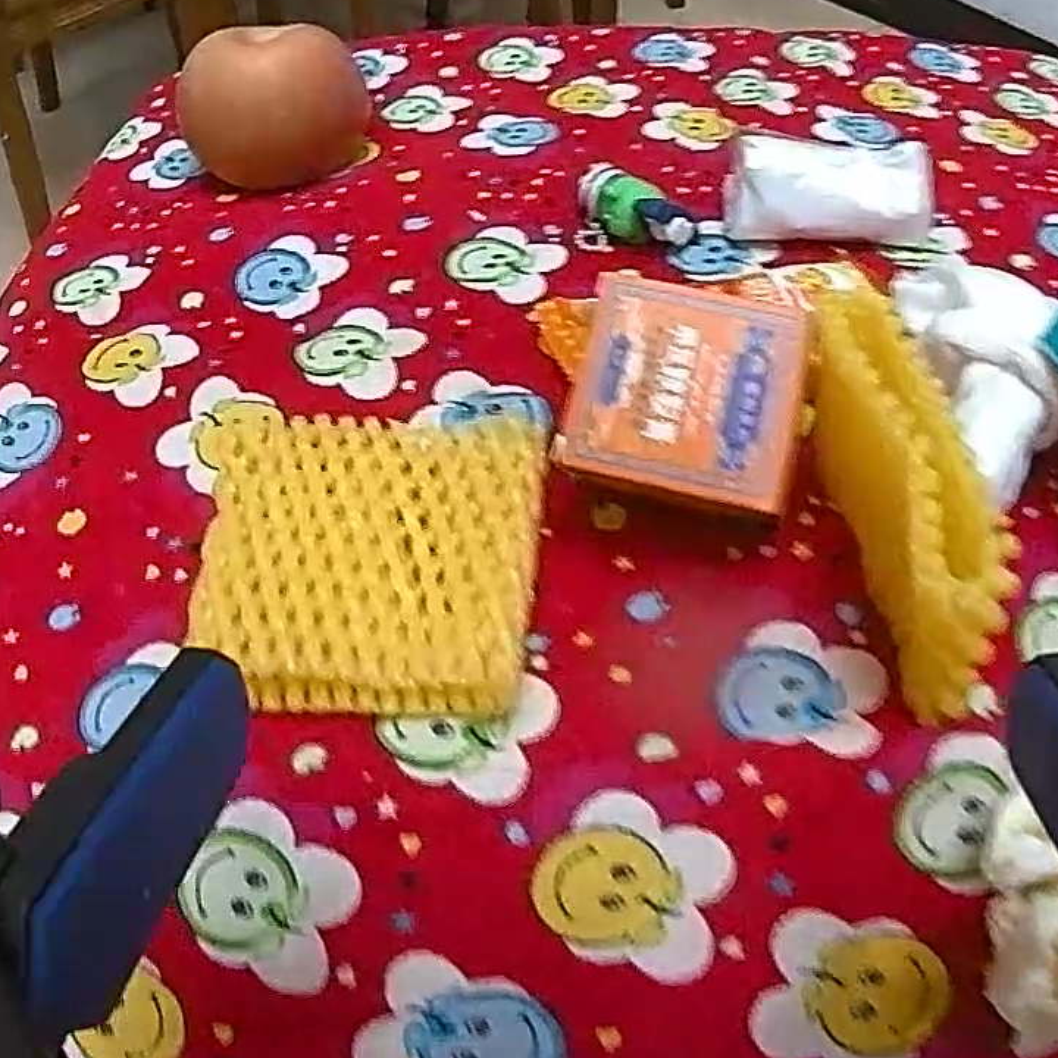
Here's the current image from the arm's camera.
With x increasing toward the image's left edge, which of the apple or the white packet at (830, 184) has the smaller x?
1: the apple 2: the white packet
2
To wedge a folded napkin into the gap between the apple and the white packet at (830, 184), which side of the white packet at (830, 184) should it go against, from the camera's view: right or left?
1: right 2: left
2
